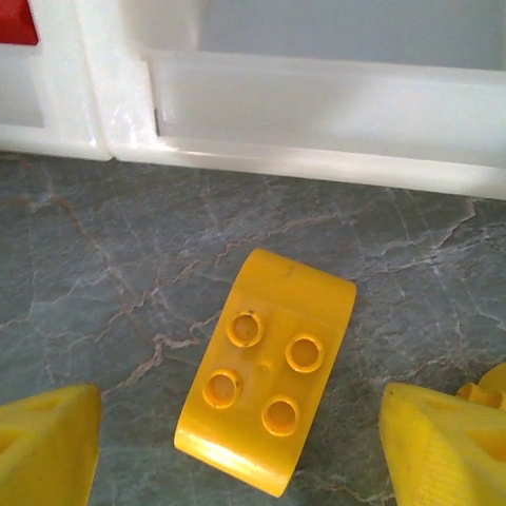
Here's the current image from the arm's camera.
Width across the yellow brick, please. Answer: Approx. 3.1cm
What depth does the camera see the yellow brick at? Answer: Approx. 10.4cm
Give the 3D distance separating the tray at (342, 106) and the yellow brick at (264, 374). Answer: Approx. 6.7cm
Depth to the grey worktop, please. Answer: Approx. 14.1cm
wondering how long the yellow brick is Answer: Approx. 5.8cm
